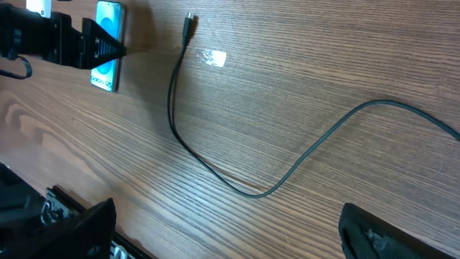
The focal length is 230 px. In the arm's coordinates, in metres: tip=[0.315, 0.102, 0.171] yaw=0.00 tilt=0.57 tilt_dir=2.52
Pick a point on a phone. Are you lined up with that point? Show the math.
Phone: at (106, 16)
Where the gripper would land: (305, 144)
Offset right in the image: about -0.324 m
Offset up in the image: about 0.187 m
Image right, in the arm's axes = (cos(yaw), sin(yaw)) = (cos(0.00), sin(0.00)) = (1.000, 0.000)
Image up, in the arm's axes = (-sin(yaw), cos(yaw)) = (0.000, 1.000)
Move = offset right * image right + offset up * image up = -0.324 * (1.000, 0.000) + 0.187 * (0.000, 1.000) = (-0.324, 0.187) m
Goal = tip + move = (0.315, 0.102) + (-0.324, 0.187) = (-0.009, 0.289) m
Distance to move = sqrt((-0.324)^2 + 0.187^2) = 0.374 m
Lined up (within 0.02 m)? 0.374 >= 0.02, so no
